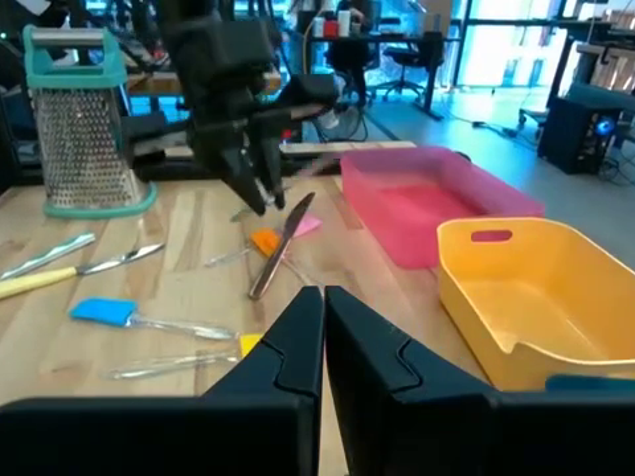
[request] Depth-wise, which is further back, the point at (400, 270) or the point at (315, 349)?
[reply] In terms of distance to the camera, between the point at (400, 270) and the point at (315, 349) the larger belongs to the point at (400, 270).
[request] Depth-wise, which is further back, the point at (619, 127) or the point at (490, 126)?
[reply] In terms of distance to the camera, between the point at (619, 127) and the point at (490, 126) the larger belongs to the point at (490, 126).
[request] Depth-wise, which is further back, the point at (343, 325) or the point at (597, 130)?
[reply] In terms of distance to the camera, between the point at (343, 325) and the point at (597, 130) the larger belongs to the point at (597, 130).
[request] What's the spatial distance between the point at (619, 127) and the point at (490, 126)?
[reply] The point at (619, 127) and the point at (490, 126) sit about 1.152 m from each other.
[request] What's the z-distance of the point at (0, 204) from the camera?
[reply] The depth of the point at (0, 204) is 0.607 m.
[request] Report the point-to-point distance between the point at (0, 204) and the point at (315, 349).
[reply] Taking depth into account, the point at (0, 204) and the point at (315, 349) are 0.718 m apart.
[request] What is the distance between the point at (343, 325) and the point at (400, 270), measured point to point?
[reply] The segment joining the point at (343, 325) and the point at (400, 270) has a length of 0.440 m.
